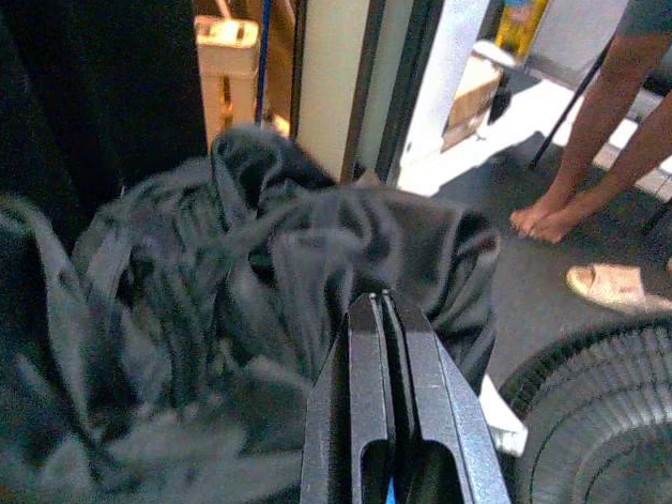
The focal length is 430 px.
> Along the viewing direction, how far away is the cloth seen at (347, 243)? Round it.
30 cm
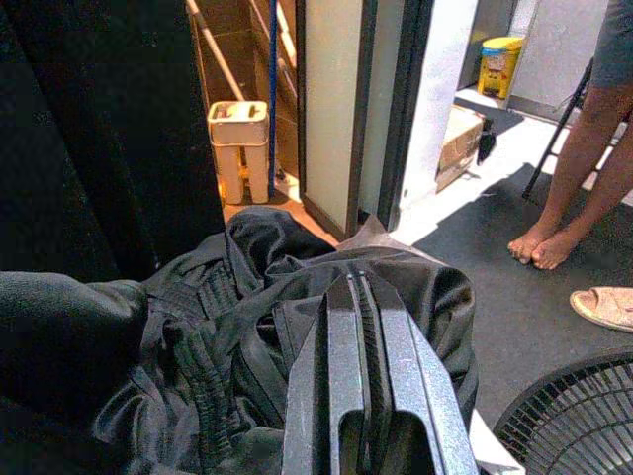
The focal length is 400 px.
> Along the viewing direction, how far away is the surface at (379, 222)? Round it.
127 cm
